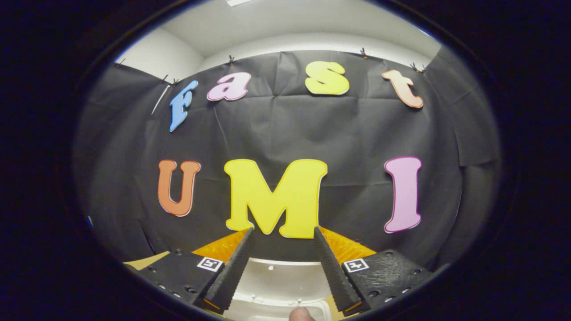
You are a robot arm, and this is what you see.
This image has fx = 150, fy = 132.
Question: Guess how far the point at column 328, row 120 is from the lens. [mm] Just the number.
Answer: 481

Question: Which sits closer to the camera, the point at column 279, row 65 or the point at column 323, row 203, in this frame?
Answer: point at column 323, row 203

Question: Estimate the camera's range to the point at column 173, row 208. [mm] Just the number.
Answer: 496

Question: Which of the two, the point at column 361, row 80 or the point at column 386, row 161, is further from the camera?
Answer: point at column 361, row 80

